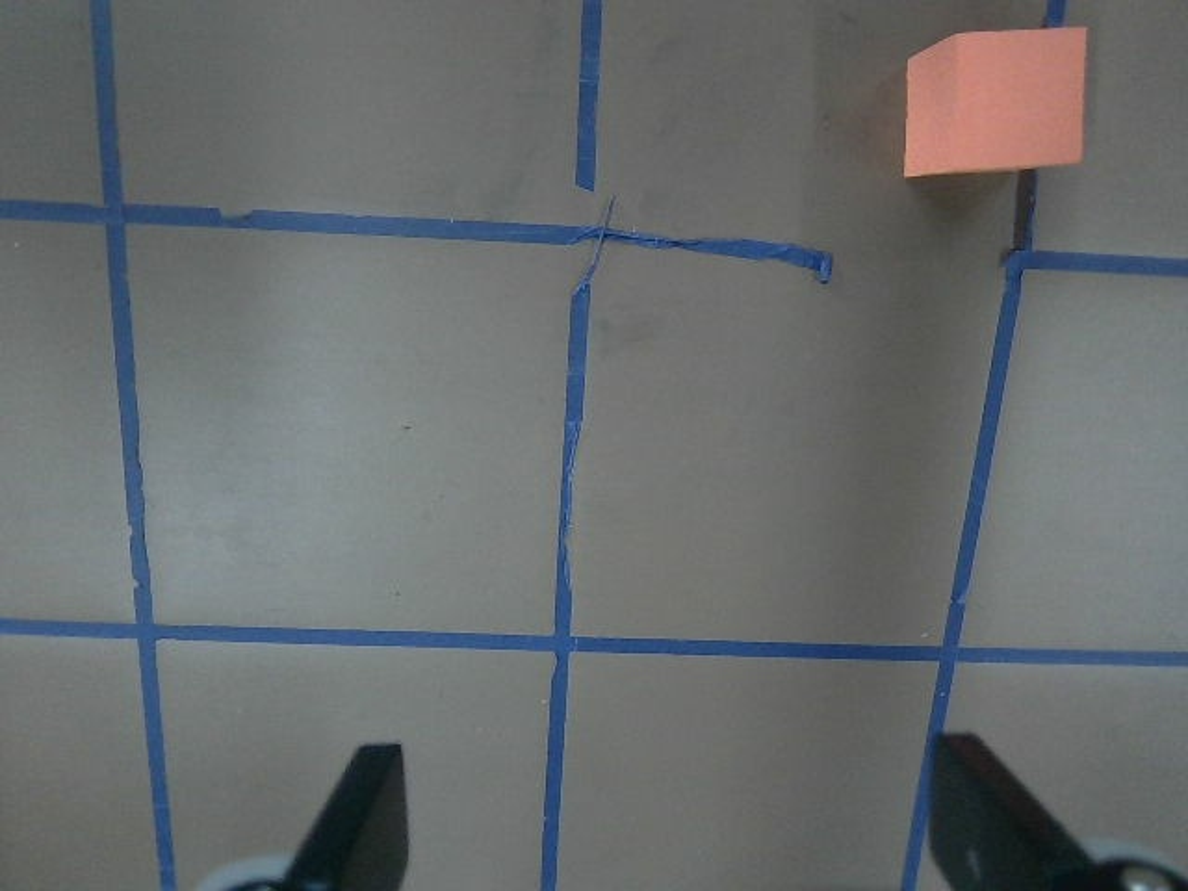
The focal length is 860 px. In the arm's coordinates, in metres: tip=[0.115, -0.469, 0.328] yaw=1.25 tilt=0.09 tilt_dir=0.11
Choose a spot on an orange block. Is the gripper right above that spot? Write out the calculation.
Orange block: pixel (995, 97)
Where the gripper would land: (598, 436)
Error right in the picture ~ 0.183 m
Error up in the picture ~ 0.165 m
Picture right, in the arm's axes = (cos(yaw), sin(yaw)) = (cos(1.25), sin(1.25)) = (0.315, 0.949)
Picture up, in the arm's axes = (-sin(yaw), cos(yaw)) = (-0.949, 0.315)
Move = error right * picture right + error up * picture up = 0.183 * (0.315, 0.949) + 0.165 * (-0.949, 0.315) = (-0.099, 0.226) m
Target = tip + move = (0.115, -0.469) + (-0.099, 0.226) = (0.016, -0.243) m
Length of the move = sqrt((-0.099)**2 + 0.226**2) = 0.247 m
Lined up (within 0.02 m)? 0.247 >= 0.02, so no
